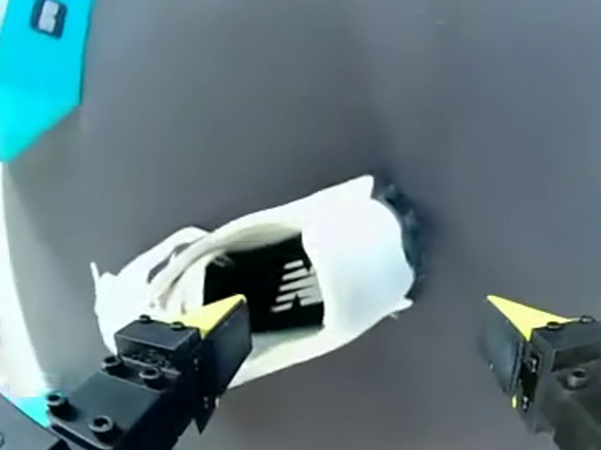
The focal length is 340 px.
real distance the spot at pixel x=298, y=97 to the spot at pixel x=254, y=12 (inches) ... 3.7
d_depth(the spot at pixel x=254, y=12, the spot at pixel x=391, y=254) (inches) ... 4.2
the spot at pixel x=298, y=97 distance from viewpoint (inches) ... 9.5
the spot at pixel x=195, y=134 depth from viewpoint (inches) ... 10.9
